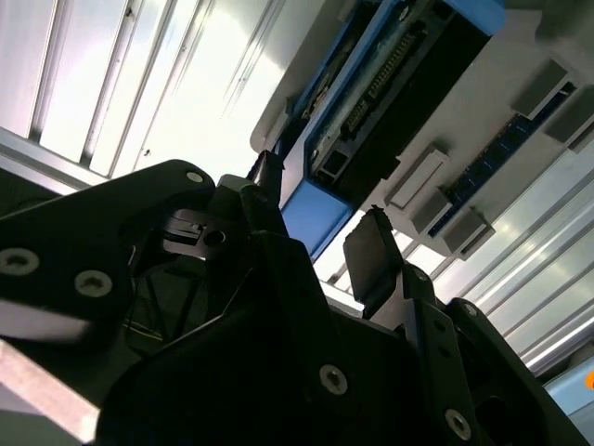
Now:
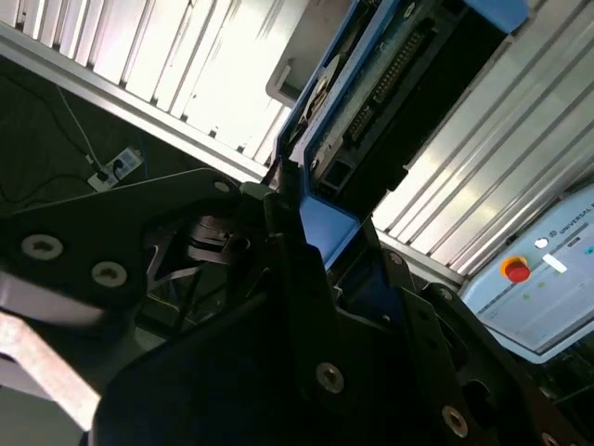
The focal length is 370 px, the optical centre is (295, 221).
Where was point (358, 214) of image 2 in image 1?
moved
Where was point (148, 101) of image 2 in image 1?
[76, 161]
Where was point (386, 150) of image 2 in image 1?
moved
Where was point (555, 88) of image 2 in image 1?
out of view
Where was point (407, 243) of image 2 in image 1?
hidden
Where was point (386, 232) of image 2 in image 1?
hidden
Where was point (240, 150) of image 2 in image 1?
hidden
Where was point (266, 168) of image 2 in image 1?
hidden
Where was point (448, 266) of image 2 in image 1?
hidden
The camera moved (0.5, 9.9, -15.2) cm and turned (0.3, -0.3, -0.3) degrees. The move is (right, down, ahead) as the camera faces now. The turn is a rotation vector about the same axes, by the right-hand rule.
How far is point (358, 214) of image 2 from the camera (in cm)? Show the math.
In image 1: it moved, so can't triangulate
Depth by eye ≈ 12.4 cm
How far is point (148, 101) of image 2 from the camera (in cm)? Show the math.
In image 1: (76, 161)
Lens distortion: small
Corrected for the turn = (76, 161) rotated by (-0.3, 0.3, 0.3) degrees = (79, 162)
Parallax in x = 79 − 148 = -69 px
Pixels from centre = 79 − 295 = -216 px
Depth = (focal length × move right − pixels from centre × move ahead) ÷ parallax = (370 × 0.5 − (-216) × (-15.2)) ÷ (-69) = (185 − 3283.2) ÷ (-69) = -3098.2 ÷ (-69) = 44.9 cm
